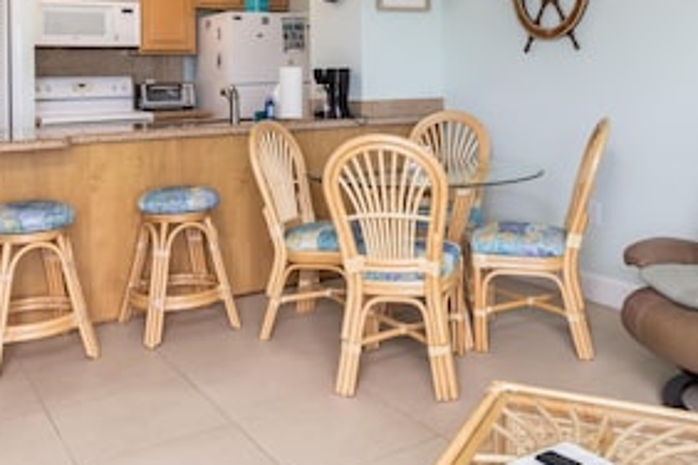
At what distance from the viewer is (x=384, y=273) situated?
2.85 meters

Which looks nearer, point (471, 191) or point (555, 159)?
point (471, 191)

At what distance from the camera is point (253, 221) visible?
4.17 m

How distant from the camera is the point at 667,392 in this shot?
8.65 feet

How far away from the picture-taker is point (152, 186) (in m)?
3.91

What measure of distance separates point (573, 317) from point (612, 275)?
79 cm

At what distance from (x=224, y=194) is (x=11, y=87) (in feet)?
6.40

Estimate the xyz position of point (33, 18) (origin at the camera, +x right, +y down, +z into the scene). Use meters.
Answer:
(-2.04, -1.42, 5.10)

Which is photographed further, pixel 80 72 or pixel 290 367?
pixel 80 72

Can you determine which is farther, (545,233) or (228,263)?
(228,263)

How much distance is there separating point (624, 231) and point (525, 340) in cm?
77

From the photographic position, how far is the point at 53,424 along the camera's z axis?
279 cm

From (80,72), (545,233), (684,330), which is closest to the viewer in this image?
(684,330)

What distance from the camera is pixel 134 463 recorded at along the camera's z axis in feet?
8.13

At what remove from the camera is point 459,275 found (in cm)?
307

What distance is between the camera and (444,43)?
15.1 feet

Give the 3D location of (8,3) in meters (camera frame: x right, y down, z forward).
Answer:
(-2.14, -1.47, 4.95)

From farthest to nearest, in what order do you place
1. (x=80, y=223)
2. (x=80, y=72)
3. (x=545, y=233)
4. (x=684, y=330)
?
(x=80, y=72), (x=80, y=223), (x=545, y=233), (x=684, y=330)

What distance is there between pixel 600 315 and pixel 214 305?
194 centimetres

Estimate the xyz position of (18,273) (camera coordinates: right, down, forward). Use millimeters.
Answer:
(-1491, 159, 3764)

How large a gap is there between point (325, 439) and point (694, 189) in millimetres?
1914

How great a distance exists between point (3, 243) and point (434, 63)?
8.46 feet

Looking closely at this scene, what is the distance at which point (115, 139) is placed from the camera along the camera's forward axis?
3.74 m
